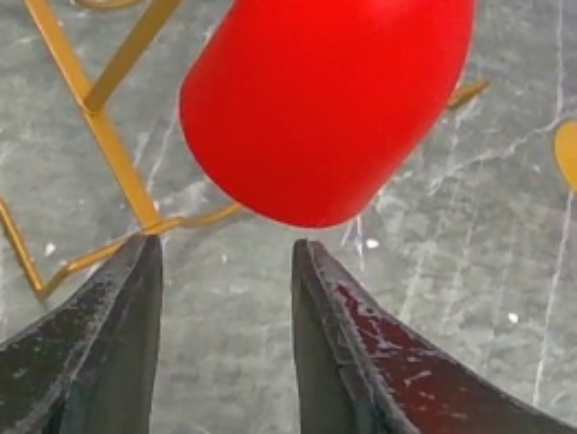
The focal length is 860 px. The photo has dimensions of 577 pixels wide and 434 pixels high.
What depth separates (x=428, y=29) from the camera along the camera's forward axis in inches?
9.71

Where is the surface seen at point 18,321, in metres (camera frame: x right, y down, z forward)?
(-0.133, 0.051, 0.420)

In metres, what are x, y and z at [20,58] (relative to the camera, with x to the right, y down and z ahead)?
(-0.153, -0.091, 0.477)

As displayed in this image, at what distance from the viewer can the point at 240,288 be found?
48.9cm

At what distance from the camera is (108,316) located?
0.108 meters

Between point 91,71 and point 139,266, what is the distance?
38.8 cm

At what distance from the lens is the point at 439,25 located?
24.8 cm

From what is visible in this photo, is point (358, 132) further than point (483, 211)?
No

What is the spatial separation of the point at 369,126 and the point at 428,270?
12.34 inches

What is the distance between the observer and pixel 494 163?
0.633m

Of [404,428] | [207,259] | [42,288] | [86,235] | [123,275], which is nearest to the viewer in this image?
[404,428]

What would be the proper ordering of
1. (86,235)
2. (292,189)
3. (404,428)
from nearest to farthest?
(404,428) → (292,189) → (86,235)

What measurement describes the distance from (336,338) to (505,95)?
59.7 cm

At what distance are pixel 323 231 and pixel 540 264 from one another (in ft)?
0.577

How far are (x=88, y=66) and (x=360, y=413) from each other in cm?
44.2

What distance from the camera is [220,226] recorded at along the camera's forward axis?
498 mm

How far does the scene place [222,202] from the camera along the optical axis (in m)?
0.506

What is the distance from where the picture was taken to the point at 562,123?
0.690 metres

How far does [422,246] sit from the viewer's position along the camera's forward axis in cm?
56.6

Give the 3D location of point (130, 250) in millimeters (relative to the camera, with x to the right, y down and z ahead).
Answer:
(-25, 5, 138)

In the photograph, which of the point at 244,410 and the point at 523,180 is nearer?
the point at 244,410

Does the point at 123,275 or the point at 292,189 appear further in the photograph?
the point at 292,189

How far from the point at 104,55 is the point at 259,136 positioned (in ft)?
0.867
